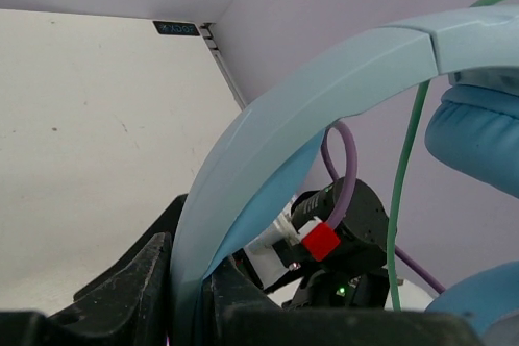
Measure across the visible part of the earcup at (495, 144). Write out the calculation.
Actual size ≈ 2.3 cm
Edge pixels: (480, 179), (518, 97)
Apparent size = √((518 − 480)² + (179 − 97)²) = 90 px
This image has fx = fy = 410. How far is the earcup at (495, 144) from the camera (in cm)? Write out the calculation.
Distance = focal length × actual size ÷ apparent size = 410 × 2.3 ÷ 90 = 10.5 cm
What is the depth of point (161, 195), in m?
0.638
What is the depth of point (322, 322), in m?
0.034
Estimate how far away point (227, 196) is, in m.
0.097
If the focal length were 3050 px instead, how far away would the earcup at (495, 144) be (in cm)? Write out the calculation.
Distance = focal length × actual size ÷ apparent size = 3050 × 2.3 ÷ 90 = 77.9 cm
